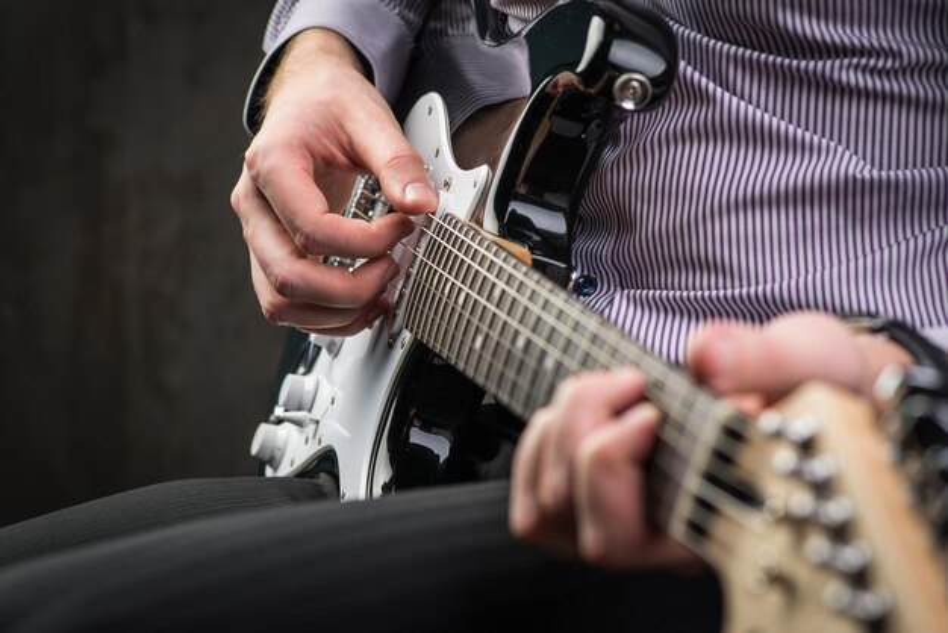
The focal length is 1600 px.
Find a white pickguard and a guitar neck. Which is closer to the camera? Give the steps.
White pickguard: pixel (364, 353), depth ≈ 95.7 cm
Guitar neck: pixel (547, 346), depth ≈ 68.2 cm
Compare the depths: 68.2 < 95.7
Answer: guitar neck
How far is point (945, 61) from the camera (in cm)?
79.5
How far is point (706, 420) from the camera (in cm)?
58.3
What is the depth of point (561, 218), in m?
0.862
